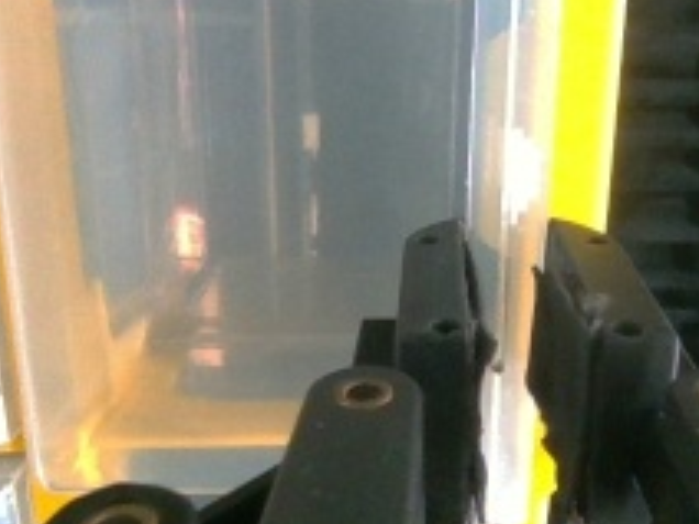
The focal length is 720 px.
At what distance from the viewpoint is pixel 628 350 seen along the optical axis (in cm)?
7.0

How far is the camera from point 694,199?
1.958m

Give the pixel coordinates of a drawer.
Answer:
[232,163]

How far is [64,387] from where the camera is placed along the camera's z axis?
128mm

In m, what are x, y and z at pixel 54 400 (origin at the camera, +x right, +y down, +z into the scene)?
(-0.050, 0.024, 0.130)

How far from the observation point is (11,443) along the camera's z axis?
0.443 ft

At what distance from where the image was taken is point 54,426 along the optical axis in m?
0.131

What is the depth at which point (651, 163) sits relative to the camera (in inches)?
76.03

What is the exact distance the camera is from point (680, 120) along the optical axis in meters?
1.903

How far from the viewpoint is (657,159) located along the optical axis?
1.929m

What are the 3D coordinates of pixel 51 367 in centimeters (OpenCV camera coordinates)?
(-5.0, 1.8, 12.8)

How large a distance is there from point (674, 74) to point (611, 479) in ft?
6.776
